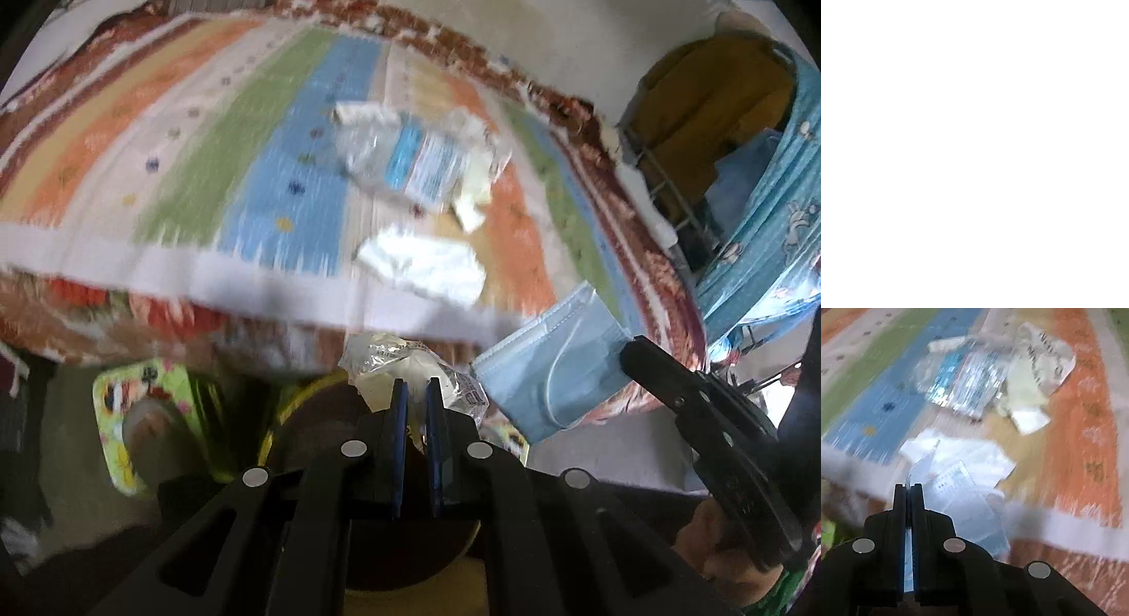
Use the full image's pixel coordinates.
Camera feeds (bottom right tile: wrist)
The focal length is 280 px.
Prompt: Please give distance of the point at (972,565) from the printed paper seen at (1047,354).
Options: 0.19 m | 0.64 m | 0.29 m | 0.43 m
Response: 0.43 m

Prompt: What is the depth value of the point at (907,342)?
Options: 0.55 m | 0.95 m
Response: 0.55 m

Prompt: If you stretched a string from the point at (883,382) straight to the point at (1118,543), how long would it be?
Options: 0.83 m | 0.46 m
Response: 0.46 m

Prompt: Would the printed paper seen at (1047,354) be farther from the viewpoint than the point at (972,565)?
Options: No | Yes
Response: Yes

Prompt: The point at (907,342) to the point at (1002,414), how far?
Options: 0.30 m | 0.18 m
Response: 0.30 m

